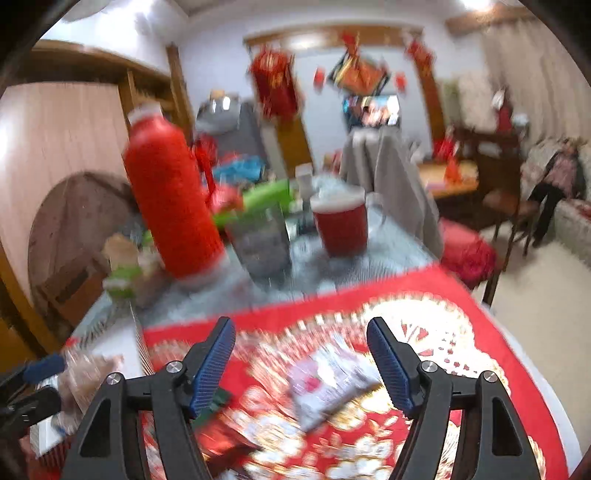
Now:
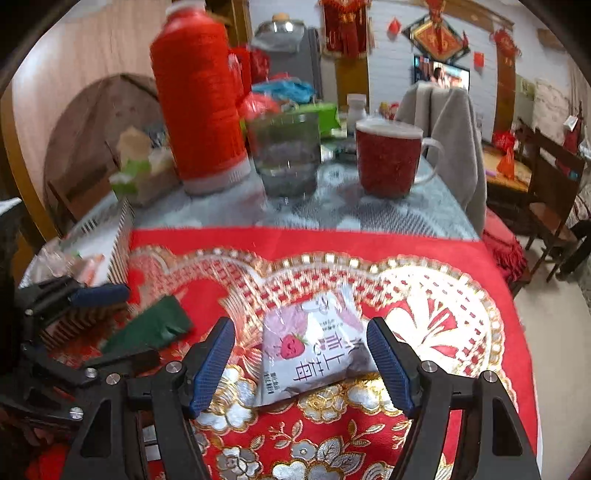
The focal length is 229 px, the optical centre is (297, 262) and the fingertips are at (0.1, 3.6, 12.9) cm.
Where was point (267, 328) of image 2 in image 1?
[289, 376]
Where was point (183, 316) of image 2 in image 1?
[222, 391]
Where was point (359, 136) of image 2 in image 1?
[316, 216]
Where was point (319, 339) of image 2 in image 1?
[329, 374]
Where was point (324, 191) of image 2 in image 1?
[299, 264]
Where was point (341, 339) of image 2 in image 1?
[345, 370]
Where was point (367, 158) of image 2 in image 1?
[326, 232]
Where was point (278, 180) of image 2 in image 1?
[259, 264]
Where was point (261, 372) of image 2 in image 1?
[295, 408]
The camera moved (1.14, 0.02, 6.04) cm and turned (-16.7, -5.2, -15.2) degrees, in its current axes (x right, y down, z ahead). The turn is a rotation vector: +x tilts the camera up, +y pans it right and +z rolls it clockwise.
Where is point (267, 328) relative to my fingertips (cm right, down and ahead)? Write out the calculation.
In image 1: (289, 376)
Lens distortion: too large to triangulate
Estimated depth ≈ 13.1 cm
Right of the camera ≈ -1.8 cm
Down from the camera ≈ 3.9 cm
Offset = (right, down, depth) - fingertips = (-1.8, 3.9, 13.1) - (0.1, 3.6, 12.9) = (-1.9, 0.3, 0.2) cm
Between the fingers? yes
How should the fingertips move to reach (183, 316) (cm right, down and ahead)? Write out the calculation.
In image 1: (222, 391)
Lens distortion: too large to triangulate
Estimated depth ≈ 16.3 cm
Right of the camera ≈ -9.1 cm
Down from the camera ≈ 4.3 cm
Offset = (right, down, depth) - fingertips = (-9.1, 4.3, 16.3) - (0.1, 3.6, 12.9) = (-9.2, 0.7, 3.4) cm
Between the fingers? no
